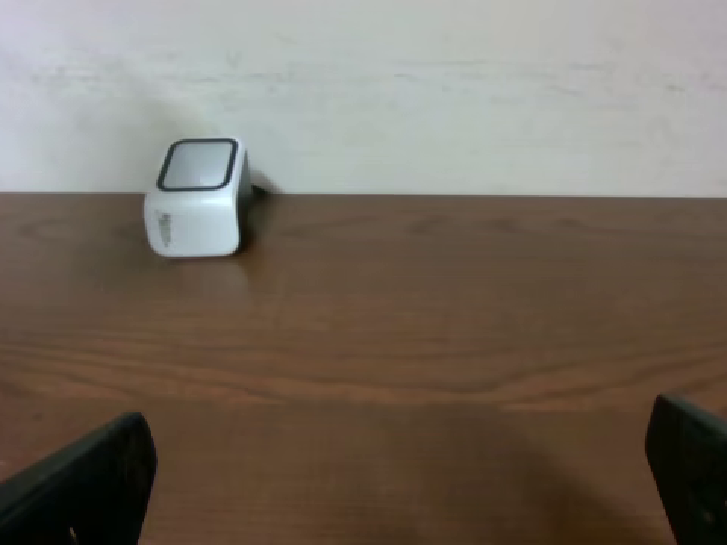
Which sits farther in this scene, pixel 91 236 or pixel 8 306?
pixel 91 236

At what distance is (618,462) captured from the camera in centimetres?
27.0

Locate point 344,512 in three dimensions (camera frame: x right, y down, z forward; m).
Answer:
(-0.009, 0.125, 0.256)

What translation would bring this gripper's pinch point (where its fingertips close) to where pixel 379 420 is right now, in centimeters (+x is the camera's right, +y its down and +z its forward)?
(0.5, 5.8, 21.2)

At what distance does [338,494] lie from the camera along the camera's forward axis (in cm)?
26.6

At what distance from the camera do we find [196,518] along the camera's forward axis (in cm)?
25.8

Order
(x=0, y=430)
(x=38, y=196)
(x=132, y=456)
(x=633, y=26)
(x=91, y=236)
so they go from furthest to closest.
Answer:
(x=38, y=196) > (x=91, y=236) > (x=633, y=26) > (x=0, y=430) > (x=132, y=456)

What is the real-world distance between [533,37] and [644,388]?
371mm

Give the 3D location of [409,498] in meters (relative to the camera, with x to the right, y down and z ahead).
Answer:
(0.025, 0.121, 0.260)

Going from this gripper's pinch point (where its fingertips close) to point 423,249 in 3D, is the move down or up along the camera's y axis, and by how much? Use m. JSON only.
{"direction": "up", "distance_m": 0.058}

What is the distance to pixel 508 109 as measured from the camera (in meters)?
0.54

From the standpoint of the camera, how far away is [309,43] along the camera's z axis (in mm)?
525

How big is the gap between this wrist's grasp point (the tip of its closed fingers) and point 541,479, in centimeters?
21.0

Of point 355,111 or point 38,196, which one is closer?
point 355,111

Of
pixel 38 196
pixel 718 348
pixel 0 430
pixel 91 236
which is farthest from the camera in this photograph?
pixel 38 196

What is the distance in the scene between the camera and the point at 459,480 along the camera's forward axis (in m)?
0.27

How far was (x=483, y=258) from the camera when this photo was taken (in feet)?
1.53

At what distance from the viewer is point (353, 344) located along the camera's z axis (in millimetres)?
370

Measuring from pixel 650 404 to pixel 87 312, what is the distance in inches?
17.06

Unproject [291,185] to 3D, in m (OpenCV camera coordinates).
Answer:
(-0.088, -0.108, 0.613)

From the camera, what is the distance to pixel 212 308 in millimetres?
420

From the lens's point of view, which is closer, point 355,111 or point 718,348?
point 718,348

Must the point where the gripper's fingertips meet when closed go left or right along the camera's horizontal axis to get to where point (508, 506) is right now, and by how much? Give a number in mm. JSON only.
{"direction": "right", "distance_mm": 71}

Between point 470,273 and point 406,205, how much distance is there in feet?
0.53

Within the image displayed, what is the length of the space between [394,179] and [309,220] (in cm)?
12.0

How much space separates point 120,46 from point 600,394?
0.58m

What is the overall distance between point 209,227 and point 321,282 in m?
0.12
